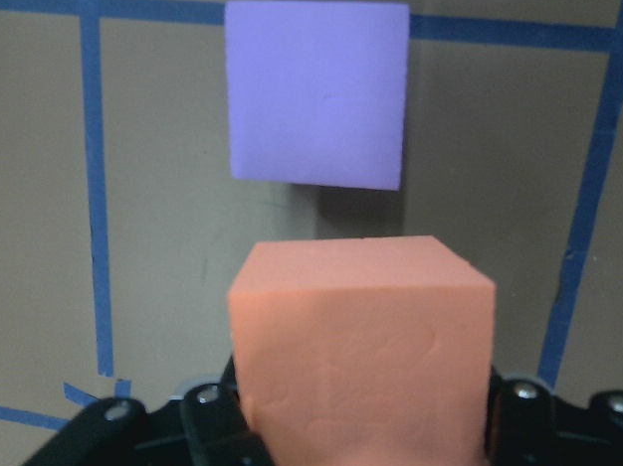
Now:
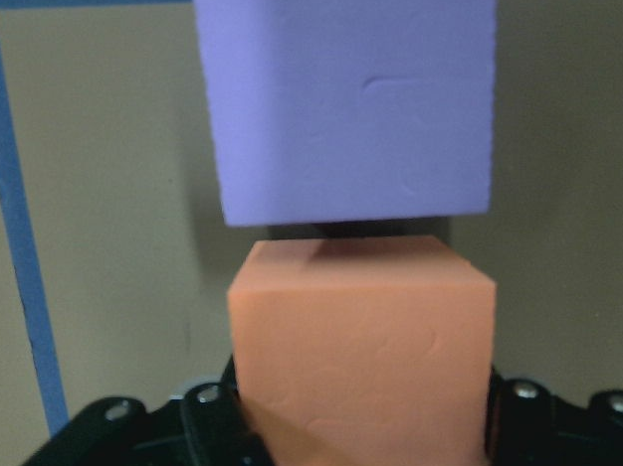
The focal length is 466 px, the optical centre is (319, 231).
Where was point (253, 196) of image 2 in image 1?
[249, 160]
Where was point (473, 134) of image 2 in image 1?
[389, 137]
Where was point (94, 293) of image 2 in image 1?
[140, 227]
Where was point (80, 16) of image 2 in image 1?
[157, 28]
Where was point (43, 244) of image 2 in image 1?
[110, 186]
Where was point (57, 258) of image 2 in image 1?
[118, 198]
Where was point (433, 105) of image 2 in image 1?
[366, 116]
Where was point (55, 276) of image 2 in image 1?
[115, 211]
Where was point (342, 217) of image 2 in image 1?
[303, 180]
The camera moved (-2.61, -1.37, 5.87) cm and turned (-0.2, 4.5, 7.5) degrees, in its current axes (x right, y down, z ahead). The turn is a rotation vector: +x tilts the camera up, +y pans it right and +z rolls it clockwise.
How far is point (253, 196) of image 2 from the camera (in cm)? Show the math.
In image 1: (249, 160)
Lens distortion: small
With the camera's turn undone = (249, 160) rotated by (0.2, -4.5, -7.5) degrees = (202, 170)
Shift in x = 202 - 253 = -51 px
Pixels from centre = 202 - 319 = -117 px
Depth = (focal length * move right - pixels from centre * move ahead) / shift = (466 * (-2.61) - (-117) * 5.87) / (-51) = (-1216.26 - (-686.79)) / (-51) = -529.47 / (-51) = 10.4 cm
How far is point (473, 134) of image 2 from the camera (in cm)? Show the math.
In image 1: (389, 137)
Lens distortion: small
With the camera's turn undone = (389, 137) rotated by (0.2, -4.5, -7.5) degrees = (339, 130)
Shift in x = 339 - 473 = -134 px
Pixels from centre = 339 - 319 = 20 px
Depth = (focal length * move right - pixels from centre * move ahead) / shift = (466 * (-2.61) - 20 * 5.87) / (-134) = (-1216.26 - 117.4) / (-134) = -1333.66 / (-134) = 10.0 cm
